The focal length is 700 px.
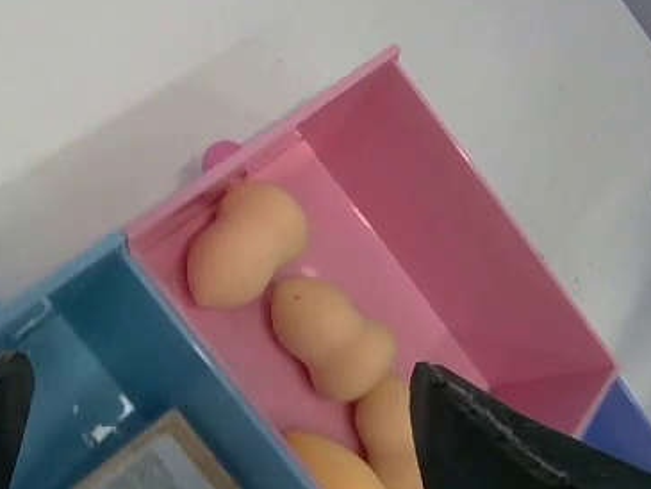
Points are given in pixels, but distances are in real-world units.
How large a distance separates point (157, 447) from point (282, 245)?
9.6 cm

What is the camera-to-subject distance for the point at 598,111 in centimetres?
51.3

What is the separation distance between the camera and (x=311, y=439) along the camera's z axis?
0.868 ft

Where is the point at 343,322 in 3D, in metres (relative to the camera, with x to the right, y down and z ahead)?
(0.007, 0.031, 0.280)

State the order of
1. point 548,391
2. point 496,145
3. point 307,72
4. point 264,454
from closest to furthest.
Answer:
point 264,454 < point 548,391 < point 307,72 < point 496,145

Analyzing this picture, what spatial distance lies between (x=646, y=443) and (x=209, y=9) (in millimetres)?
281

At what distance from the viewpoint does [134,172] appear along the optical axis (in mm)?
289

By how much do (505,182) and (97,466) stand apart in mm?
298

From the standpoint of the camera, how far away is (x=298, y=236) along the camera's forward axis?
28.4 cm

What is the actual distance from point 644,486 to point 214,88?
0.912 feet

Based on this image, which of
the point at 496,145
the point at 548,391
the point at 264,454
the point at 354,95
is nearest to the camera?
the point at 264,454

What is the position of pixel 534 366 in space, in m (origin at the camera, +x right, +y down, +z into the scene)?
(0.096, 0.057, 0.334)

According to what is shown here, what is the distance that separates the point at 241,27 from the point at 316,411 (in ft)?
0.620

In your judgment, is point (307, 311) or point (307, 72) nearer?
point (307, 311)

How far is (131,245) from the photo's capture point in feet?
0.660

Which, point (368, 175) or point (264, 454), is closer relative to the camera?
point (264, 454)

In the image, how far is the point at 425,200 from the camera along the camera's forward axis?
323 mm

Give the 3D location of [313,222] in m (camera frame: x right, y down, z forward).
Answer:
(-0.007, -0.010, 0.329)

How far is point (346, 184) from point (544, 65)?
220mm

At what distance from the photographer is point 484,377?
14.09 inches

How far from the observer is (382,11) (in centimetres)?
41.6

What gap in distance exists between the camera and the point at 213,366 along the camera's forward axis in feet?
0.665
